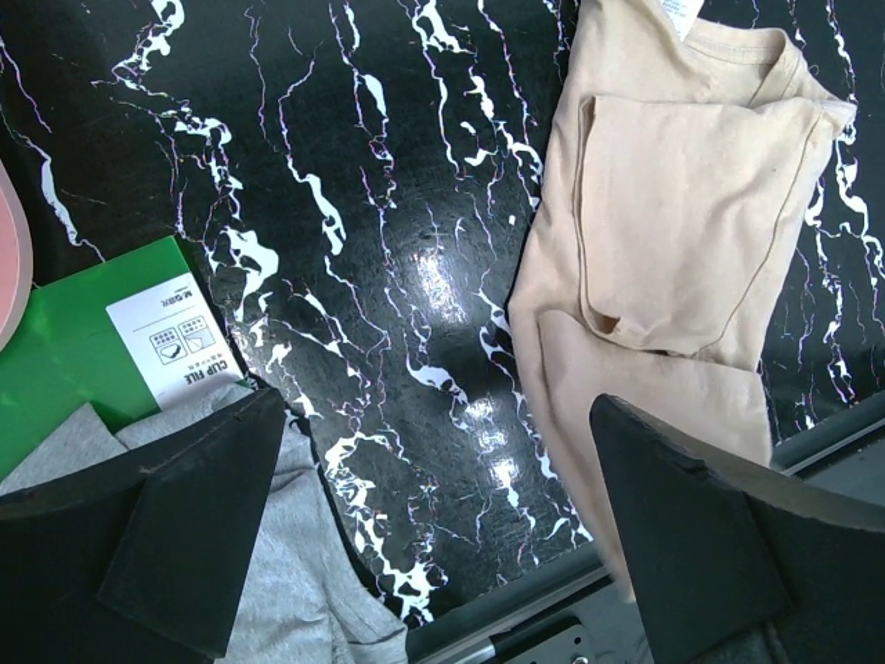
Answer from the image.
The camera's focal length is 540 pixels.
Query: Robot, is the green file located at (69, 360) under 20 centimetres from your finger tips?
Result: no
